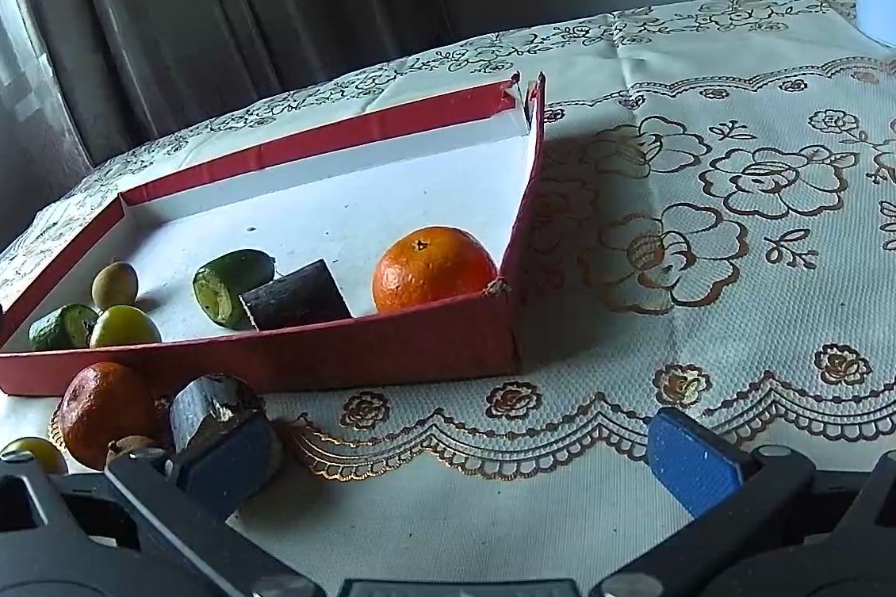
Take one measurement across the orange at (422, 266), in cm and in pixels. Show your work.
Physical size ≈ 4.1 cm
Endpoints: (372, 279), (486, 252)
Apparent size = √((486 - 372)² + (279 - 252)²) = 117 px
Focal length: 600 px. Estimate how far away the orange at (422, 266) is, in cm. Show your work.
Depth = focal length × physical size / apparent size = 600 × 4.1 / 117 = 21.0 cm
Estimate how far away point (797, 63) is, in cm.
33.2
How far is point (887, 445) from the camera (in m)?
0.12
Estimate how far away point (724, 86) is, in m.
0.33
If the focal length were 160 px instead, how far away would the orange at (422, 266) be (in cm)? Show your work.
Depth = focal length × physical size / apparent size = 160 × 4.1 / 117 = 5.6 cm
